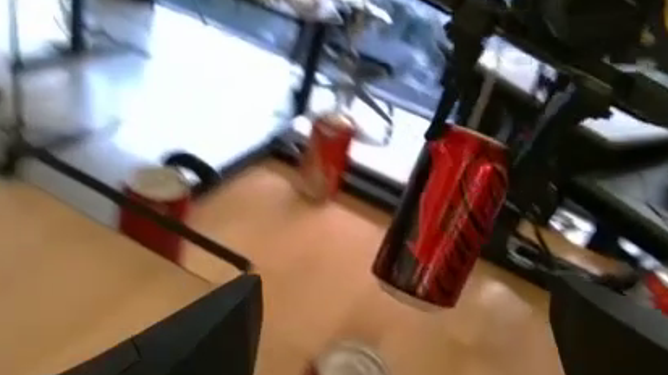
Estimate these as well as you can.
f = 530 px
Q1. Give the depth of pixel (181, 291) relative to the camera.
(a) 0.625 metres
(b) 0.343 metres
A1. b

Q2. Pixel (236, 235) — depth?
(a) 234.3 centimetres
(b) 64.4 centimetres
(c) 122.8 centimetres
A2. b

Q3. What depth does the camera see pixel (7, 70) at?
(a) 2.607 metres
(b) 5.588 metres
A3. a

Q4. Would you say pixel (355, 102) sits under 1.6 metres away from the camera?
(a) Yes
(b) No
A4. b

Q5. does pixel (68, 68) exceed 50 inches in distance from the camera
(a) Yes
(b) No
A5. a

